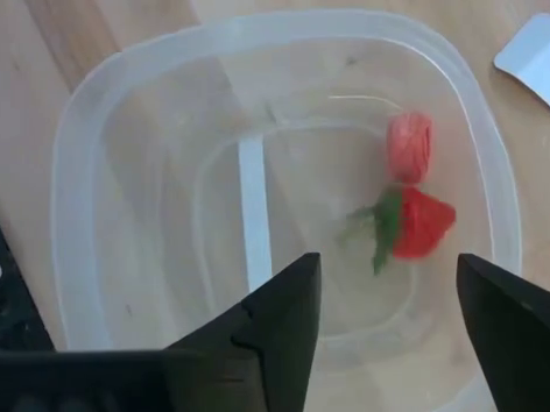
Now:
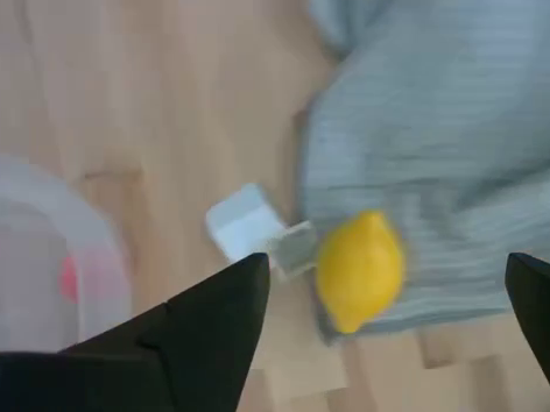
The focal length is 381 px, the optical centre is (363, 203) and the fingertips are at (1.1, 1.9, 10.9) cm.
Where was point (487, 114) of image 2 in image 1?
out of view
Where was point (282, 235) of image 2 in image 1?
out of view
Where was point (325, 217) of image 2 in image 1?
out of view
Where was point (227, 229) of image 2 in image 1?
[533, 65]
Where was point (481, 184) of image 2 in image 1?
out of view
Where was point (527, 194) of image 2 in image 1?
out of view
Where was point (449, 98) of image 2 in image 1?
out of view
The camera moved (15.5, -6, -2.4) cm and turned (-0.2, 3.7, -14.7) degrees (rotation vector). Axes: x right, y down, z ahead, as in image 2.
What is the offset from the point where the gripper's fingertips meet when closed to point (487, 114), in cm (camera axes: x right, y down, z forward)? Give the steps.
In image 1: out of view, so can't triangulate
Estimated depth ≈ 19.3 cm
Right of the camera = (x - centre x) * depth / focal length = (487 - 363) * 19.3 / 381 = 6.3 cm
Down from the camera = (y - centre y) * depth / focal length = (114 - 203) * 19.3 / 381 = -4.5 cm
Offset = (right, down, depth) - fingertips = (6.3, -4.5, 19.3) - (1.1, 1.9, 10.9) = (5.2, -6.4, 8.4) cm
Between the fingers? no
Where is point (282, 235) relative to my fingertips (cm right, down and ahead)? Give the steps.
In image 1: out of view, so can't triangulate
Estimated depth ≈ 20.4 cm
Right of the camera = (x - centre x) * depth / focal length = (282 - 363) * 20.4 / 381 = -4.3 cm
Down from the camera = (y - centre y) * depth / focal length = (235 - 203) * 20.4 / 381 = 1.7 cm
Offset = (right, down, depth) - fingertips = (-4.3, 1.7, 20.4) - (1.1, 1.9, 10.9) = (-5.4, -0.2, 9.5) cm
Between the fingers? no
